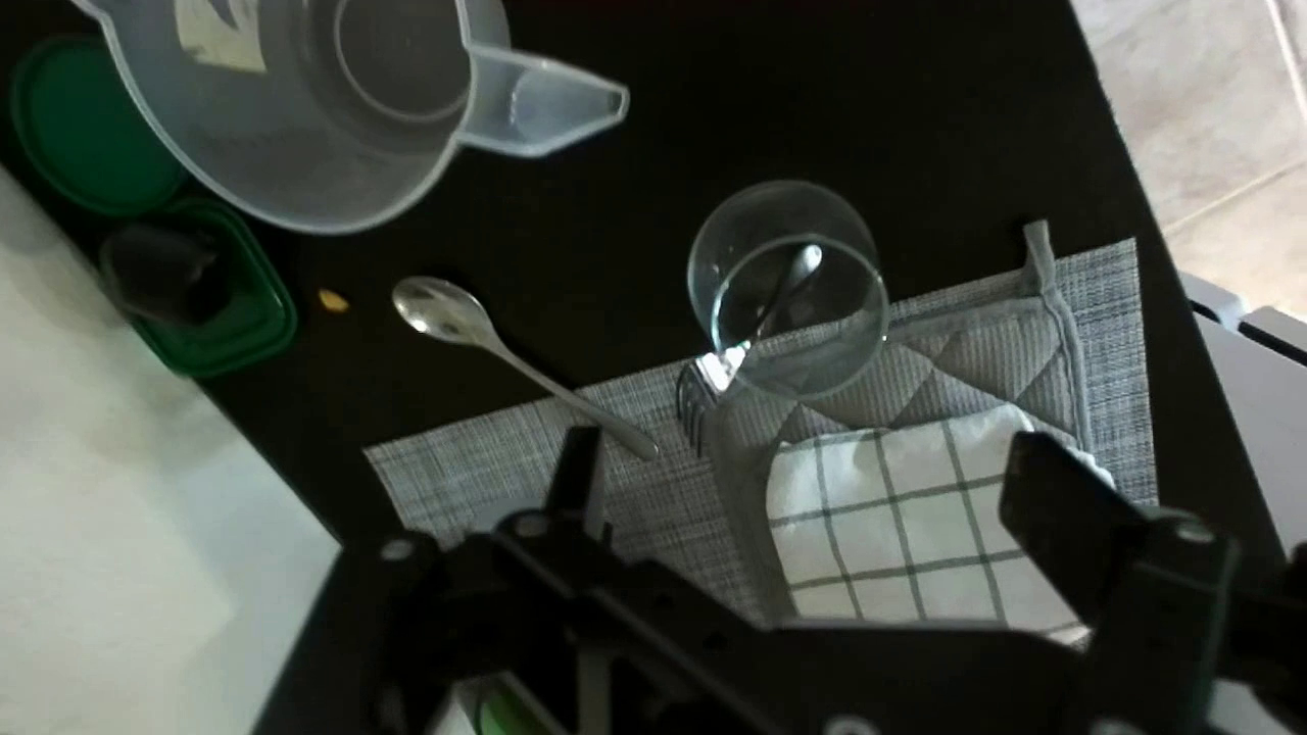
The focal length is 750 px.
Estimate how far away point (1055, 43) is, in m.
0.353
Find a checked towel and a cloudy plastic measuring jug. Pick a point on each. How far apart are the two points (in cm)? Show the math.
Checked towel: pixel (899, 522), depth: about 39.2 cm
Cloudy plastic measuring jug: pixel (296, 163), depth: about 31.7 cm
Offset in the image plane: about 32.5 cm
Depth offset = 39.2 - 31.7 = 7.5 cm
Total distance = sqrt(offset in the image plane^2 + depth offset^2) = sqrt(32.5^2 + 7.5^2) = 33.4 cm
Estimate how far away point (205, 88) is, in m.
0.294
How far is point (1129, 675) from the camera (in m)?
0.077
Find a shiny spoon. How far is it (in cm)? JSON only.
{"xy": [458, 320], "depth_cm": 40.8}
